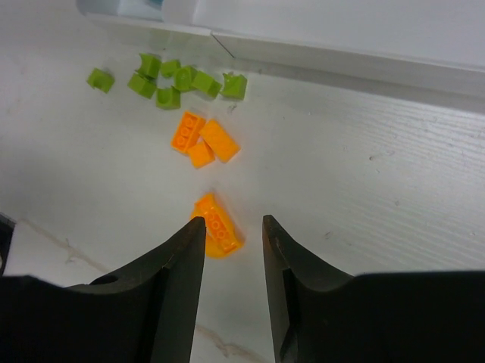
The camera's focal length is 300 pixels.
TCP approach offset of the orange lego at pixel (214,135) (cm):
9.6
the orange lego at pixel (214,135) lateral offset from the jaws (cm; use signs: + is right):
-1.7
